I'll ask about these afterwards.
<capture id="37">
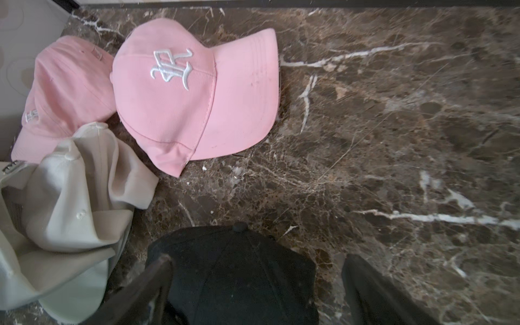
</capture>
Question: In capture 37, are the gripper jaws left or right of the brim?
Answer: right

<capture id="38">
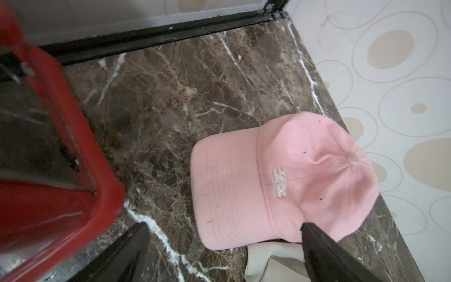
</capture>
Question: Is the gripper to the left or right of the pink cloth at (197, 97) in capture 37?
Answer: right

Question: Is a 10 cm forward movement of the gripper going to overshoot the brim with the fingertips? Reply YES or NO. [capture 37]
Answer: NO

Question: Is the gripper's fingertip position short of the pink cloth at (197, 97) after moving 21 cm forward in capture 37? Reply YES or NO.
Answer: NO

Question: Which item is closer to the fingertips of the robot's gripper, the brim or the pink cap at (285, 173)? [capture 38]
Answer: the brim

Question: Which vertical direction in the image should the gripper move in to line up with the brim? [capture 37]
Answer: up

